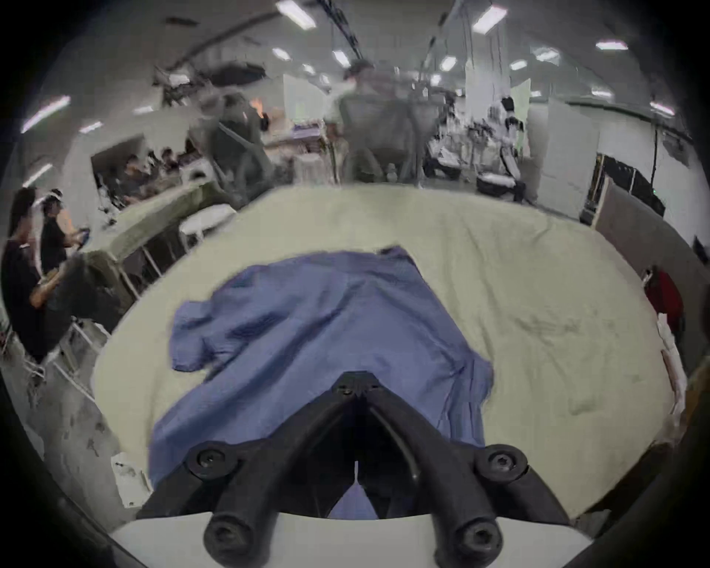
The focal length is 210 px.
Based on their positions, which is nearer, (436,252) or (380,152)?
(436,252)

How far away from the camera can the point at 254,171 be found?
1080 mm

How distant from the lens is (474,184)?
9.335 ft

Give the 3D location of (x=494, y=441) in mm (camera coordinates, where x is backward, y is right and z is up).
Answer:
(-170, 168, -190)

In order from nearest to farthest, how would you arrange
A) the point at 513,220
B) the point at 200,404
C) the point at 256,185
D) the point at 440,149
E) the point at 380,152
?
the point at 200,404 → the point at 513,220 → the point at 380,152 → the point at 256,185 → the point at 440,149

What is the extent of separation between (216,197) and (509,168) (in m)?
3.423

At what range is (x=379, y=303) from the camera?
0.339 m

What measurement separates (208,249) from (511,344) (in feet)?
2.483

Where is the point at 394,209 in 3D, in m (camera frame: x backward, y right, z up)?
(-0.663, 0.130, 0.250)

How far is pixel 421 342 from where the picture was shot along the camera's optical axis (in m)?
0.283

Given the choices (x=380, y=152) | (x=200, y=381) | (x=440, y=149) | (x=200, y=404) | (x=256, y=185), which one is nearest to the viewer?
(x=200, y=404)

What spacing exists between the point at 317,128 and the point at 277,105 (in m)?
5.417

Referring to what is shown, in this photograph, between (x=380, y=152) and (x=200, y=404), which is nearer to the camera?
(x=200, y=404)

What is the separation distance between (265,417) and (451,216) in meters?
0.713

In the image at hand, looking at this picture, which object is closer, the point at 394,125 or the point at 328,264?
the point at 328,264

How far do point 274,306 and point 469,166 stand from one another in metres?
4.021

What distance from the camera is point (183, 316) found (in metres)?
0.309

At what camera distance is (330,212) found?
0.650m

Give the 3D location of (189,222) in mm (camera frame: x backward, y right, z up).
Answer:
(-813, -830, 311)

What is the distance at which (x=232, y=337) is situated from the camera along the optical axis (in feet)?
0.946

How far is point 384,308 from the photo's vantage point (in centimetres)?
33.0

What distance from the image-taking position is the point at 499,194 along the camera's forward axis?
2.248 meters

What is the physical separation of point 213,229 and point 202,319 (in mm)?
684
